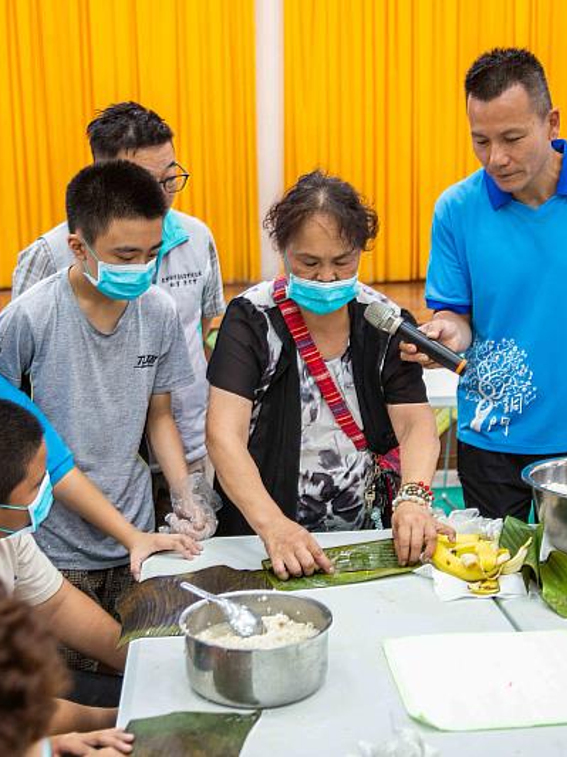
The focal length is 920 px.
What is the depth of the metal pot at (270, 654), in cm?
114.6
